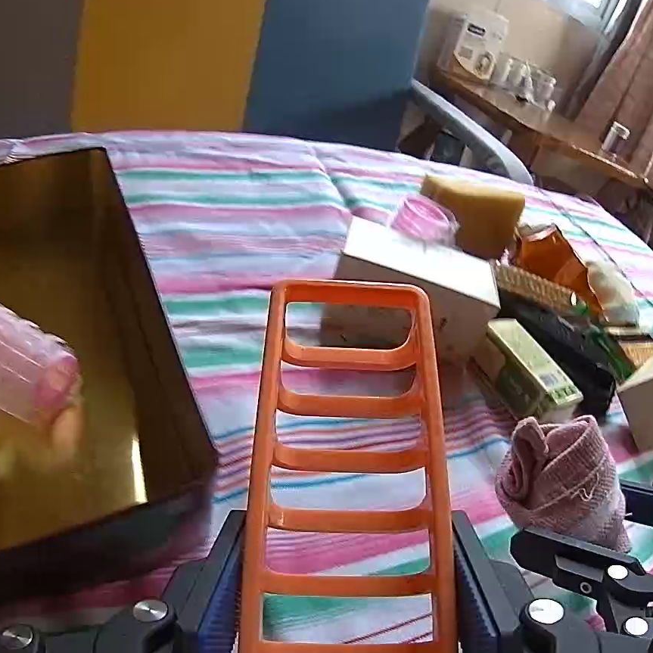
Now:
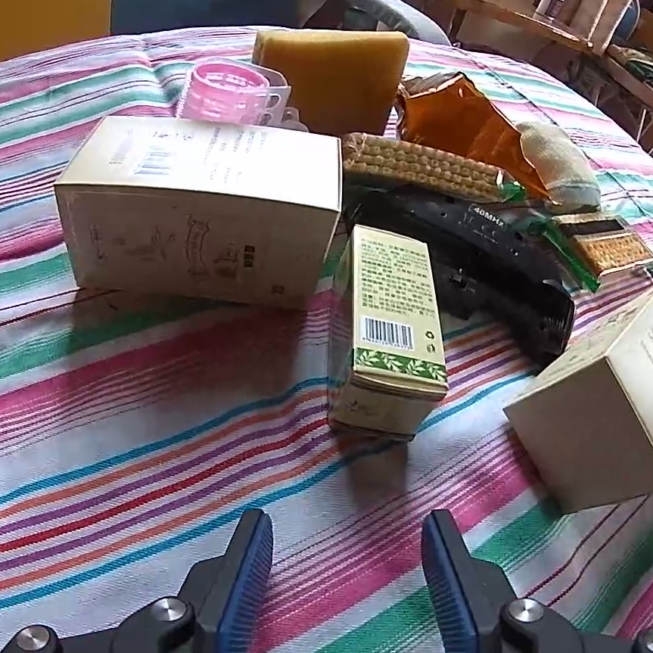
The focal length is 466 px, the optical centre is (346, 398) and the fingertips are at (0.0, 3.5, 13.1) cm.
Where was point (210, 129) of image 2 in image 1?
[419, 243]
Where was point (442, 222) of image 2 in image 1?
[539, 323]
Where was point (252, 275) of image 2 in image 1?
[439, 336]
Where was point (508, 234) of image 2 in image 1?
[577, 336]
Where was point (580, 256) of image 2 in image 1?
[622, 356]
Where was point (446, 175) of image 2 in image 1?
[542, 294]
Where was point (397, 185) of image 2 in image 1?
[514, 297]
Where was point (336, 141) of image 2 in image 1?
[488, 264]
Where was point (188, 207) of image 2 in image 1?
[415, 287]
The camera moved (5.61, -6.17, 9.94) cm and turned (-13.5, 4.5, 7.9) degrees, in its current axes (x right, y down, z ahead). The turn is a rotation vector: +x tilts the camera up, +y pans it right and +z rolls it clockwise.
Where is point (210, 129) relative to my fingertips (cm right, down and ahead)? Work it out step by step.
Match in image 1: (419, 243)
Lens distortion: too large to triangulate
Depth ≈ 14.5 cm
Right of the camera ≈ -5.0 cm
Down from the camera ≈ -9.8 cm
From the fingertips = (right, down, depth) − fingertips = (-5.0, -9.8, 14.5) − (0.0, 3.5, 13.1) = (-5.0, -13.3, 1.4) cm
Is that point where the fingertips would close? no
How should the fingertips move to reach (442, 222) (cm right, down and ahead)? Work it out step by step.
Match in image 1: (539, 323)
Lens distortion: too large to triangulate
Depth ≈ 18.9 cm
Right of the camera ≈ 4.2 cm
Down from the camera ≈ -7.6 cm
From the fingertips = (right, down, depth) − fingertips = (4.2, -7.6, 18.9) − (0.0, 3.5, 13.1) = (4.2, -11.1, 5.8) cm
Is that point where the fingertips would close? no
